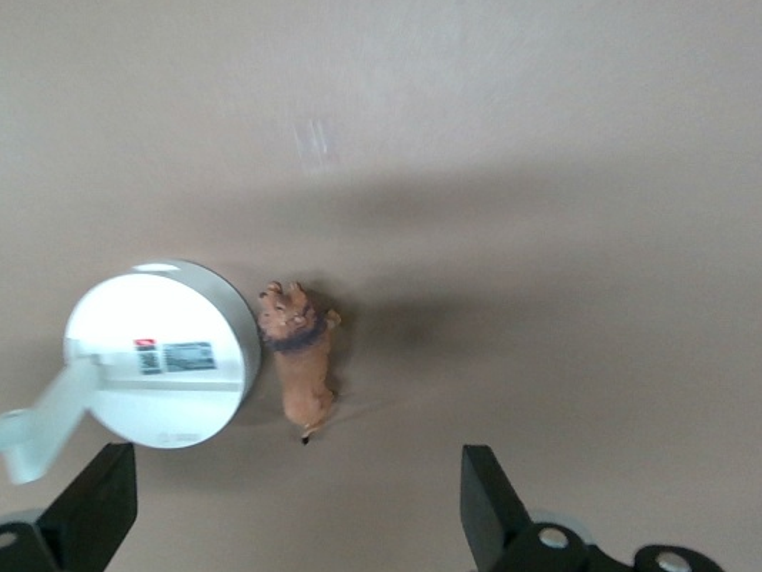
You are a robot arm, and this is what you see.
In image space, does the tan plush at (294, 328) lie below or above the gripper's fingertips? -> above
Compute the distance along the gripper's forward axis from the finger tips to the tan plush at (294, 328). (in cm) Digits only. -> 11.9
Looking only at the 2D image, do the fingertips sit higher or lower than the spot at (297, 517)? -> higher
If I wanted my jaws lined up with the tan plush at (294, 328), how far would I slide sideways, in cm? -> left by 1.1
